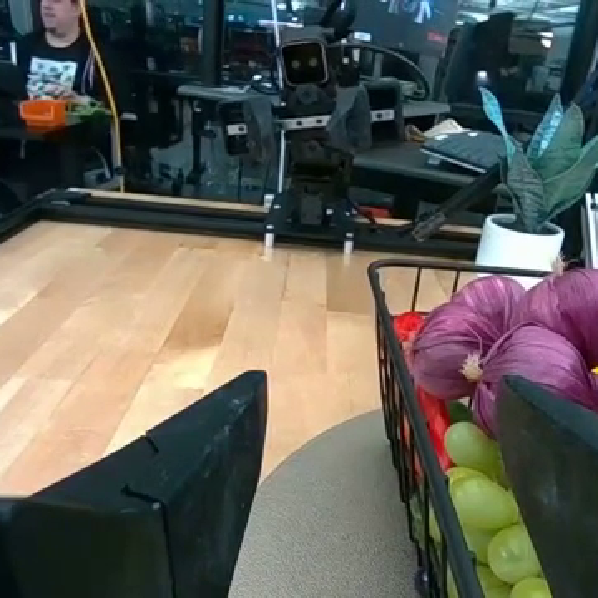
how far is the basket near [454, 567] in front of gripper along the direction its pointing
1.7 cm.

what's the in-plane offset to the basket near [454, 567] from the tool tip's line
Right 2.3 cm, down 6.3 cm.

